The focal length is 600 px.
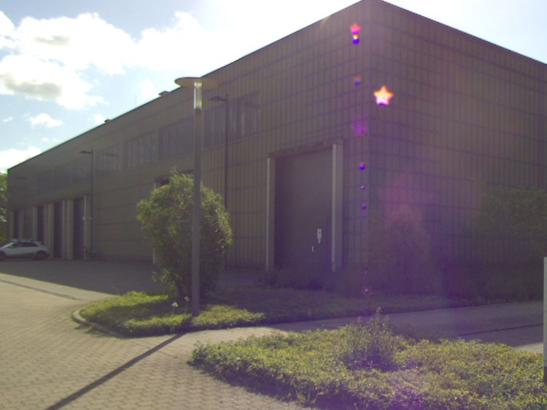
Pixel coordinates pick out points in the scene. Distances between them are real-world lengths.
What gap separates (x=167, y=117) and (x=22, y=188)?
1559 inches

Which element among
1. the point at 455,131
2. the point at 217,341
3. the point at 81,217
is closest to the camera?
the point at 217,341

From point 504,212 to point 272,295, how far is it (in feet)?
27.9

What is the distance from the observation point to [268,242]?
2686 cm

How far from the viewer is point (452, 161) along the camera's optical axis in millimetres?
24516

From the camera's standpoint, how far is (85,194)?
50.3m

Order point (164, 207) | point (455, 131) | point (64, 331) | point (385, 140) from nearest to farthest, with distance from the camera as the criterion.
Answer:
1. point (64, 331)
2. point (164, 207)
3. point (385, 140)
4. point (455, 131)

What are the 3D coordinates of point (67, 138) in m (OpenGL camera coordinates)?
(-17.59, 5.40, -55.82)

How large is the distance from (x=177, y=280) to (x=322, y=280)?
5.08 m

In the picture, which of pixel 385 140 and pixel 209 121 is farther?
pixel 209 121

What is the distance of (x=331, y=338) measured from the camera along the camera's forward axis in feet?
26.0

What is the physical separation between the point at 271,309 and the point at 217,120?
21632 millimetres

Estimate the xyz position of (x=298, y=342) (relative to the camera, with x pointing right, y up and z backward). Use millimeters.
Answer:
(332, -1722, -7764)

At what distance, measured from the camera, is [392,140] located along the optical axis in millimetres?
22683

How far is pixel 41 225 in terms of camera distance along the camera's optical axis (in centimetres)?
6073

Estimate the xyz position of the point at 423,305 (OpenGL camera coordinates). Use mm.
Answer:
(3363, -2178, -13064)

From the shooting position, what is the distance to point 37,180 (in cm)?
6484

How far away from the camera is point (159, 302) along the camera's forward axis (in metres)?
13.1

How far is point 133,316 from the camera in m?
10.5

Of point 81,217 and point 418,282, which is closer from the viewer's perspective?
point 418,282

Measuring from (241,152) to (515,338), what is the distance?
22.3 meters

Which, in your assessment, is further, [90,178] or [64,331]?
[90,178]

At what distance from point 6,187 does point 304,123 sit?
62.0 m
